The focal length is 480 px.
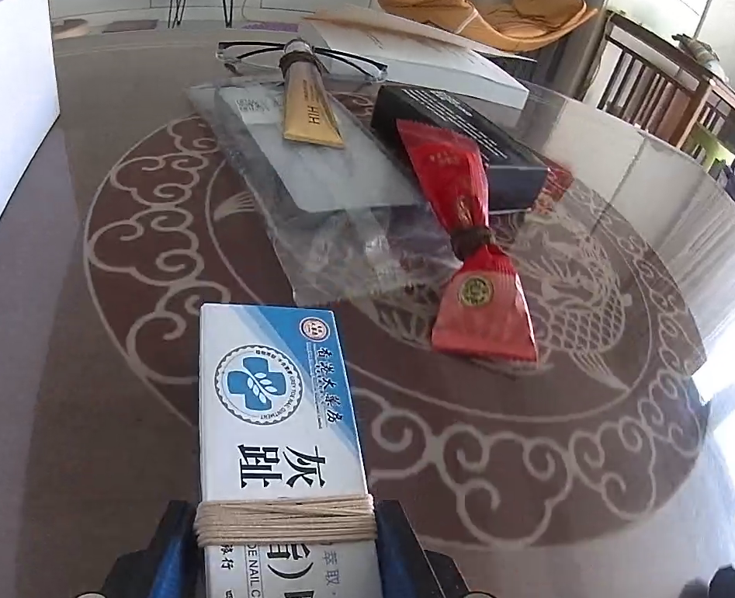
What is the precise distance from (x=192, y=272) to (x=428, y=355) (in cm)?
9.6

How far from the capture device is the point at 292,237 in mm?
207

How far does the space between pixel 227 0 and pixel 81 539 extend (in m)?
2.715

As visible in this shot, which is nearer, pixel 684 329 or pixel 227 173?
pixel 227 173

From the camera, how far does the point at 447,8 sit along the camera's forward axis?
164.8 centimetres

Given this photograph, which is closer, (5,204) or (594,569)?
(594,569)

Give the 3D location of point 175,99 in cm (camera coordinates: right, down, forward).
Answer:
(-12.3, -14.4, 29.2)

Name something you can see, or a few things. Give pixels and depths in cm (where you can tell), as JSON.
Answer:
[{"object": "tabletop", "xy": [563, 491], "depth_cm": 15.3}, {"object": "black box", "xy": [514, 180], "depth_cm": 25.3}, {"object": "twine band", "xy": [286, 520]}, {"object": "gold tube", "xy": [309, 107], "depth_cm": 26.2}, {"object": "clear bag", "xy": [338, 196]}, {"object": "red packet", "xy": [470, 243], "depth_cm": 19.4}]

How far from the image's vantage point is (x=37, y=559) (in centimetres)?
9.1

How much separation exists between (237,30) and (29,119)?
1.010ft

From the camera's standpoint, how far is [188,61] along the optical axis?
1.158ft

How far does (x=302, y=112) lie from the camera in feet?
0.847

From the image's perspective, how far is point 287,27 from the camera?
230.5 centimetres

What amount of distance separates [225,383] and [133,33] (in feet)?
1.548

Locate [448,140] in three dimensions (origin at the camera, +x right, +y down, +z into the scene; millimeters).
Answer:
(41, -78, 224)

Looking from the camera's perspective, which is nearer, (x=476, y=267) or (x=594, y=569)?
(x=594, y=569)

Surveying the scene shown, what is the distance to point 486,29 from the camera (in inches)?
67.62

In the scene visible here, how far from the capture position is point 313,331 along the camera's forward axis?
0.136 metres
